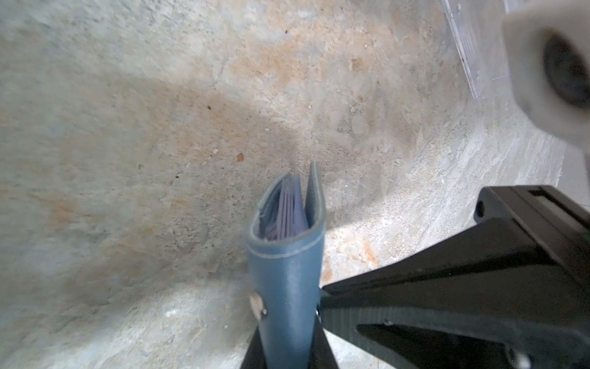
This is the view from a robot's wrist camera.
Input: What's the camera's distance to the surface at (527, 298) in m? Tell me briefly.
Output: Around 0.07 metres.
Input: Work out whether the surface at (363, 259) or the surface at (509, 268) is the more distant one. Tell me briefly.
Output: Farther: the surface at (363, 259)
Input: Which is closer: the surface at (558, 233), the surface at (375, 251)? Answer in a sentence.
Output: The surface at (558, 233) is in front.
